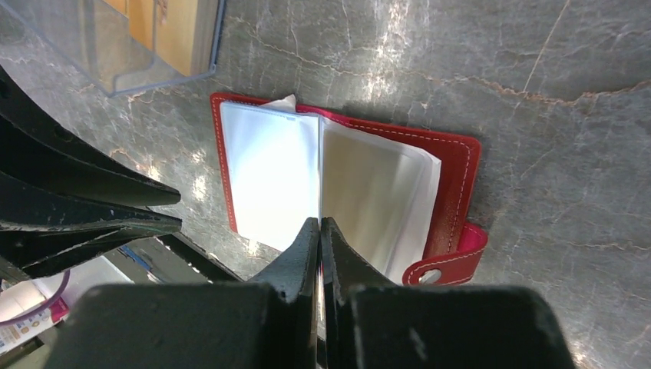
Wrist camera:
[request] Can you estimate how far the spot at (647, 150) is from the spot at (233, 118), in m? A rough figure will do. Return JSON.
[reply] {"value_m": 0.19}
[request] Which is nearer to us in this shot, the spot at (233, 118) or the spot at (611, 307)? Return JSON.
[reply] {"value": "spot at (611, 307)"}
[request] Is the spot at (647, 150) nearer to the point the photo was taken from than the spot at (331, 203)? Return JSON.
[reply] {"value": true}
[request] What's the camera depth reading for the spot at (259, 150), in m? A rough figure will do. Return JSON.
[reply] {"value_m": 0.20}
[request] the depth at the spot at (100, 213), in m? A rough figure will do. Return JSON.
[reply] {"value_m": 0.17}
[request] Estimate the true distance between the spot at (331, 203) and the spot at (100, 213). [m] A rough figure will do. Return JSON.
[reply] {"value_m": 0.12}
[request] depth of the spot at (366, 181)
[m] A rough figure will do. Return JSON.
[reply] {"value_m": 0.17}
